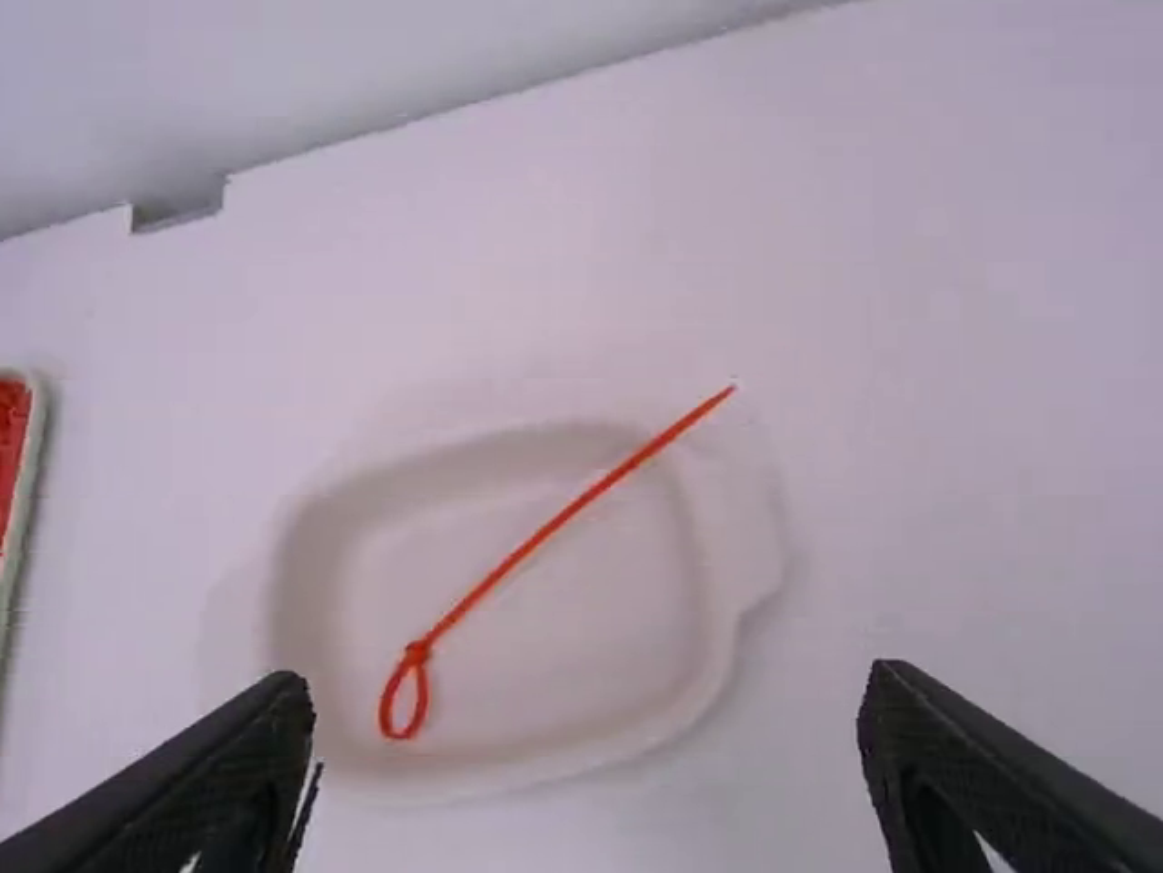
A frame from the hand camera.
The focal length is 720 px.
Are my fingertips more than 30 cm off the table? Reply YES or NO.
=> NO
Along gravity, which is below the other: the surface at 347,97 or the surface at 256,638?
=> the surface at 347,97
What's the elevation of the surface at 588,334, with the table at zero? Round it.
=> 0 cm
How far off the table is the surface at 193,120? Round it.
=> 3 cm
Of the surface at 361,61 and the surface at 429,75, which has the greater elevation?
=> the surface at 361,61
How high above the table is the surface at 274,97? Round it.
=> 3 cm
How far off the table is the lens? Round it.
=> 31 cm
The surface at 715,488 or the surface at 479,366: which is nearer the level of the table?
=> the surface at 479,366
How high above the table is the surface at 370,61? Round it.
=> 4 cm
